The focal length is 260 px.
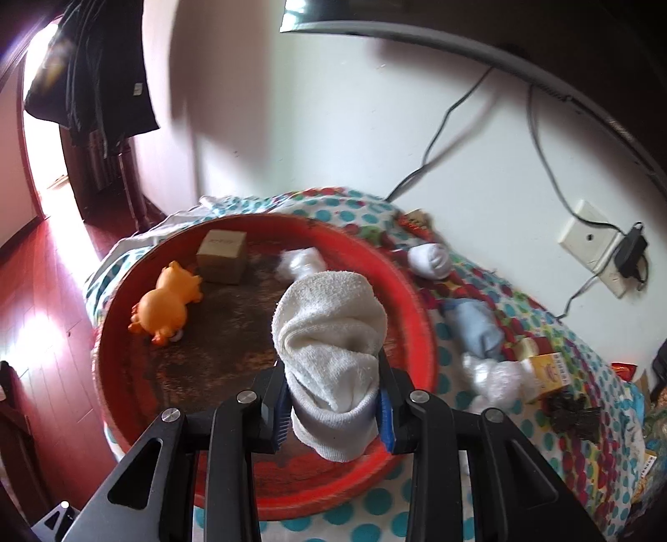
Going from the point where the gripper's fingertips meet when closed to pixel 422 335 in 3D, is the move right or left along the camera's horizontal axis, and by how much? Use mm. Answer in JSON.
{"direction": "right", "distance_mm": 85}

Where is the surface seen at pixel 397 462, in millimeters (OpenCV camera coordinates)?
(45, 124, 143)

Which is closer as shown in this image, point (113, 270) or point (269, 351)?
point (269, 351)

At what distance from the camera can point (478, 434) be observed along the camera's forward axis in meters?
0.06

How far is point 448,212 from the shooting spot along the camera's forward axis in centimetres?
38.6

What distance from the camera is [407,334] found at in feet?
0.85

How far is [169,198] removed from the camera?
3.460 feet

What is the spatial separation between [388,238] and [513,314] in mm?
236

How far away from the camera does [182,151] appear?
2.532 ft

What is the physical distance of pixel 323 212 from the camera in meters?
0.38

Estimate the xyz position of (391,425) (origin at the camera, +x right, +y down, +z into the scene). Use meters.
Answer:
(0.018, 0.045, 0.070)

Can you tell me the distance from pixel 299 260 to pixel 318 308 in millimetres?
180

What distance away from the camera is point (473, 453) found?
0.06 m

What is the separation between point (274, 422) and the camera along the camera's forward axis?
0.231 feet

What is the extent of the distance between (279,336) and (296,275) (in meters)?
0.18

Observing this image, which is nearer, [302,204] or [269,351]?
[269,351]

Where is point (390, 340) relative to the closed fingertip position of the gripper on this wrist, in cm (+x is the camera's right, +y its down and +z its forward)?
(6.0, 2.4, 13.2)

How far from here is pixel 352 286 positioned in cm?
10.1

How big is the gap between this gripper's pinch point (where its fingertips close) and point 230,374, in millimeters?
129

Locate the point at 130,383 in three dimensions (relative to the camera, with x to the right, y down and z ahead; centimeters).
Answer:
(-18.9, 9.4, 17.2)

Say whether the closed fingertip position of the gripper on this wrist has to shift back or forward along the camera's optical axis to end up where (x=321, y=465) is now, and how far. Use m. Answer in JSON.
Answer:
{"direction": "forward", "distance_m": 0.035}

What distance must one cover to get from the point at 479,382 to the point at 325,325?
0.655ft

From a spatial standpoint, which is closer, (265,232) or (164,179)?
(265,232)

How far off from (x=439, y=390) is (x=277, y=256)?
0.814 feet

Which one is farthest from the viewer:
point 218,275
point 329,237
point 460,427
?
point 329,237

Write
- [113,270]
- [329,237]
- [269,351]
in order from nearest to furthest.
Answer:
[269,351]
[329,237]
[113,270]

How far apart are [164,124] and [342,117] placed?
2.954 ft
